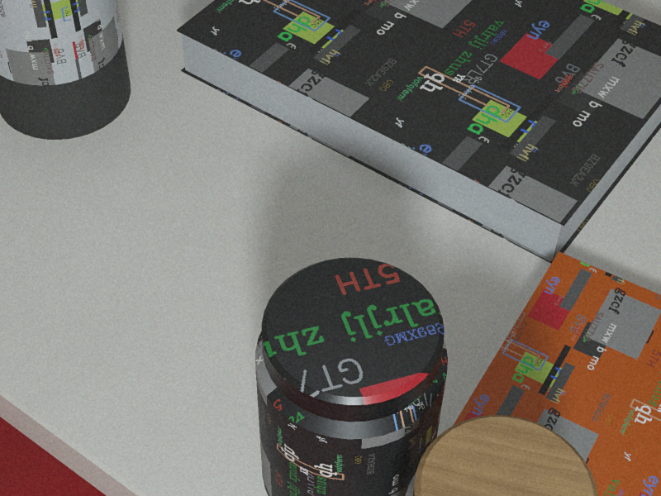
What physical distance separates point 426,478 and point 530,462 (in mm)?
35

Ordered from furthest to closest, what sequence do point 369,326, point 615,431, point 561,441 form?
point 615,431, point 369,326, point 561,441

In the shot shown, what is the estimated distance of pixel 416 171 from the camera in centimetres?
61.2

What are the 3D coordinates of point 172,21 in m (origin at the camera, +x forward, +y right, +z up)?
(0.713, -0.097, 0.139)

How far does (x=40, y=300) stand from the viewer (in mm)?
572

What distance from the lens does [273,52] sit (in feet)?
2.12

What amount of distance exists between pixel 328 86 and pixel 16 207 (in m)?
0.18

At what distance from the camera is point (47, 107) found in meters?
0.63

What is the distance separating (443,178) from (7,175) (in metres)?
0.23

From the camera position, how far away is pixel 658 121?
654mm

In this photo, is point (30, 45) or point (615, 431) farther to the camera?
point (30, 45)

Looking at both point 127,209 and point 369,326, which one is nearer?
point 369,326

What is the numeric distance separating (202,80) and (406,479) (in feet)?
1.01

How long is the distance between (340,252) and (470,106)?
10.8 centimetres

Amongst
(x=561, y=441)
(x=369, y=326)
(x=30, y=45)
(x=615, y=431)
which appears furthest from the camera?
(x=30, y=45)

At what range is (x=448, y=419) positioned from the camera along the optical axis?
0.53m

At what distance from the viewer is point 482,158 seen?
1.956ft

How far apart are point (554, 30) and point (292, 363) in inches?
12.95

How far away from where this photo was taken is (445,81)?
24.96 inches

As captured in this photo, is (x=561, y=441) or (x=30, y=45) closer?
(x=561, y=441)

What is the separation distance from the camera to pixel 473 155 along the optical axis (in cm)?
59.7

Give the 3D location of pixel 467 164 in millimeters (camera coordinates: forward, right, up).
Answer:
(593, 70, 43)

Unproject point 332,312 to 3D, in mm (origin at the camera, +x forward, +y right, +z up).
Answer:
(432, 1, -24)
